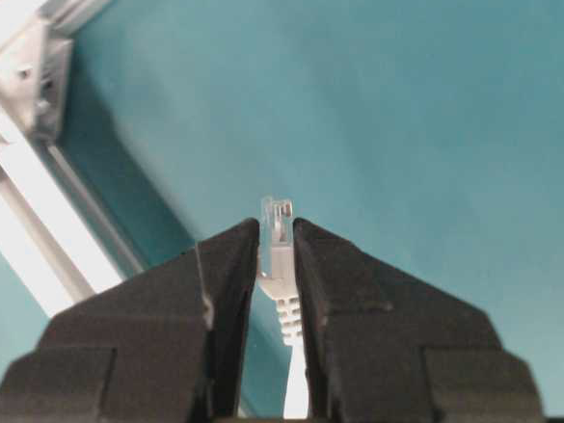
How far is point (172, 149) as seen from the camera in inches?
9.42

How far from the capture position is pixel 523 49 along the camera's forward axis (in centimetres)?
22.4

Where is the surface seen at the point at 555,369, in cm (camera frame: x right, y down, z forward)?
(9.6, 5.6, 21.9)

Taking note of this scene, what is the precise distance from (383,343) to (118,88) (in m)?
0.190

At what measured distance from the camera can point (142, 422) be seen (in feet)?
0.218

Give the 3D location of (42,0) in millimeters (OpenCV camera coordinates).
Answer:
(-81, -72, 214)

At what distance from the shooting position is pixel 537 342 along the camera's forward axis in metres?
0.220

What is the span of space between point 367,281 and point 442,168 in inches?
5.43

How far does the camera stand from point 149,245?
0.783 ft

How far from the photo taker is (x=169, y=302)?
8.9cm

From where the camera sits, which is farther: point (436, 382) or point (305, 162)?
point (305, 162)

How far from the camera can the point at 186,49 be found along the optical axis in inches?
9.43

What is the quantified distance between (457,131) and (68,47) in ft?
0.480

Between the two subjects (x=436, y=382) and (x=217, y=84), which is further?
(x=217, y=84)

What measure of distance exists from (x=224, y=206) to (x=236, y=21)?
7.0cm

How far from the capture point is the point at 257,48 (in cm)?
23.6

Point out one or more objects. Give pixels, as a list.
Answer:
- cable (282, 266)
